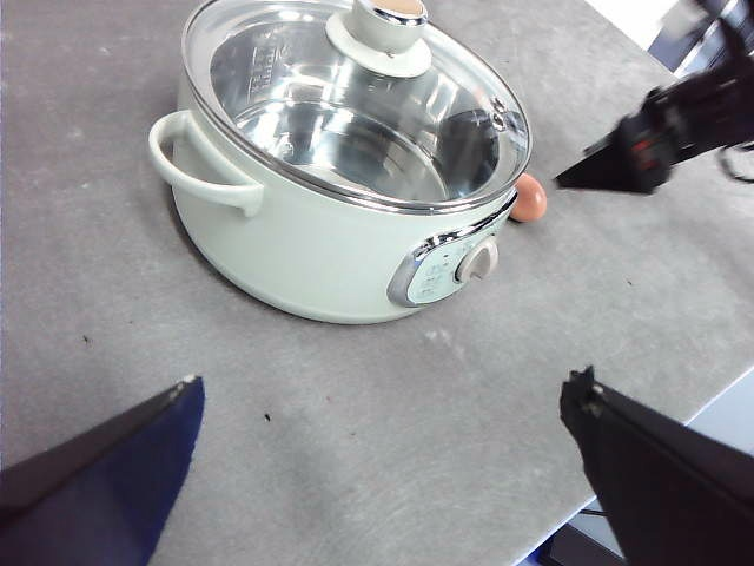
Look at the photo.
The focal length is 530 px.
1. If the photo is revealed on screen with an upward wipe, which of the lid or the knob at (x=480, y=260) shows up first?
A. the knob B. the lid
A. the knob
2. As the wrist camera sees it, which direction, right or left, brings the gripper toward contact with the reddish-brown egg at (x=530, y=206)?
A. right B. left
A. right
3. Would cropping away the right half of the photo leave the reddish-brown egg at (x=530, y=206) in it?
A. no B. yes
A. no
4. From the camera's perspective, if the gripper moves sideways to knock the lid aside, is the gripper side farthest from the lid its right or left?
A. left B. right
A. left
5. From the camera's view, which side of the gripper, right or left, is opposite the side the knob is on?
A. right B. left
B. left
